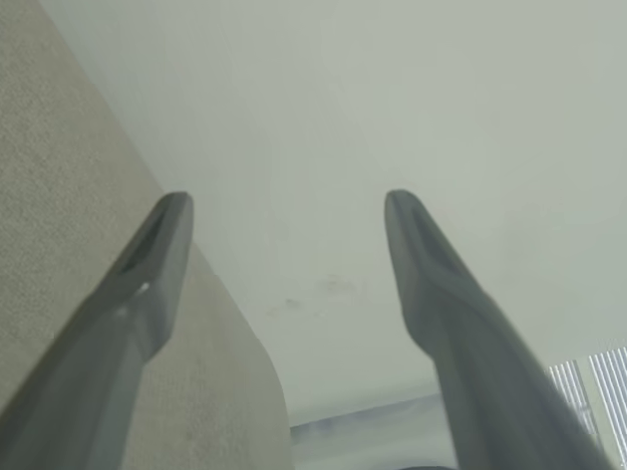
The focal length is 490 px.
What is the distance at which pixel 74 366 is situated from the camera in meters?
0.07

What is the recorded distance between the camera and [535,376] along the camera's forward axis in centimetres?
6.8

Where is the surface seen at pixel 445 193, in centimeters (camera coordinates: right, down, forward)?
(22.2, -7.1, 82.5)

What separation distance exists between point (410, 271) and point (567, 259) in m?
1.03

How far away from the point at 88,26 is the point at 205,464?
491mm

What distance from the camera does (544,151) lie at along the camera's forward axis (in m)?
0.78

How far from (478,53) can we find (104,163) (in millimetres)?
513

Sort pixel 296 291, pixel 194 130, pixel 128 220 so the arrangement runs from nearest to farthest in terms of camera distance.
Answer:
pixel 128 220 → pixel 194 130 → pixel 296 291

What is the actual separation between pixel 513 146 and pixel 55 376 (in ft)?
2.63

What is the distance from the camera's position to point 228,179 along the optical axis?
0.75 meters

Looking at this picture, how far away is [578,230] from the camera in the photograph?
0.94m

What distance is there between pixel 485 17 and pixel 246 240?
0.51 m

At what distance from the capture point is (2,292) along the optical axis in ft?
0.78

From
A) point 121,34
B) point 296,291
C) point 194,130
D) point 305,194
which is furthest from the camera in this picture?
point 296,291

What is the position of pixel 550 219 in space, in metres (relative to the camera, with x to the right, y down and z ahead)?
(0.435, -0.029, 0.902)

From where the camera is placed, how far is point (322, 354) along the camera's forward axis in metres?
1.14

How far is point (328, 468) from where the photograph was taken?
1.31 metres

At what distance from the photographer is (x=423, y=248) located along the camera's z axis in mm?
88

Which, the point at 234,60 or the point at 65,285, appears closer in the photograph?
the point at 65,285

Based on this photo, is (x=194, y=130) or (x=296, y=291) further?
(x=296, y=291)

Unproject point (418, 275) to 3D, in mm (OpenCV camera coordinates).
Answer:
(18, 7, 85)

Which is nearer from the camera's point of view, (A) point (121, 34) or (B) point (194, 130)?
(A) point (121, 34)

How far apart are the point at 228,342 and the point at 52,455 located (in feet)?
1.69
